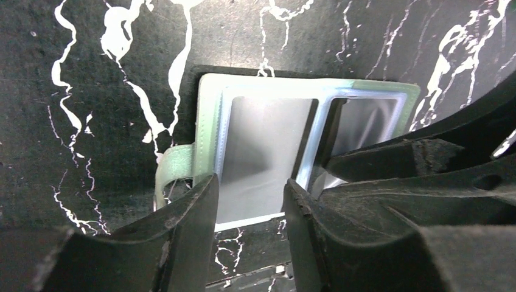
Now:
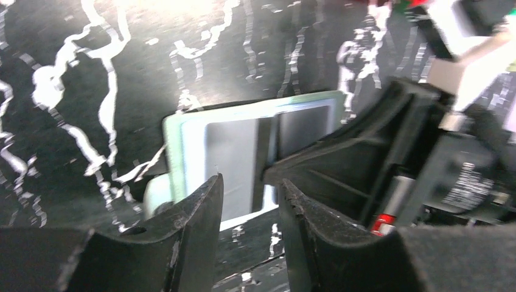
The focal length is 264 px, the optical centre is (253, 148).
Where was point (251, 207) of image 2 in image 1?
hidden
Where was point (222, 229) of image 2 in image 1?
[270, 219]
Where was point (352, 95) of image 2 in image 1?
[440, 92]
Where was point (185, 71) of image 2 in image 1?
[271, 35]
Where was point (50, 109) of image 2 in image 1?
[117, 59]
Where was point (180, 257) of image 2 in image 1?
on the gripper
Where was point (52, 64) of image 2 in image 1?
[127, 4]
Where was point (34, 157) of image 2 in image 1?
[93, 114]
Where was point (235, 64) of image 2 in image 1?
[327, 35]
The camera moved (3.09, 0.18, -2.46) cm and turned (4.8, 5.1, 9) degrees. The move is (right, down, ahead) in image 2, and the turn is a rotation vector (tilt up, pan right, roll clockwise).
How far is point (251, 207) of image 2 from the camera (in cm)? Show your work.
Match in image 1: hidden, so can't triangulate
Depth by eye: about 22.4 cm
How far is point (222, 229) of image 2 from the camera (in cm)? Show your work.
Match in image 1: (270, 219)
Lens distortion: small
Corrected for the turn = (270, 219) rotated by (-4.8, -5.1, -9) degrees = (260, 241)
Parallax in x = 260 - 222 = 38 px
Pixels from centre = 260 - 253 = 7 px
Depth = (focal length * move right - pixels from centre * move ahead) / parallax = (264 * 3.09 - 7 * (-2.46)) / 38 = (815.76 - (-17.22)) / 38 = 832.98 / 38 = 21.9 cm
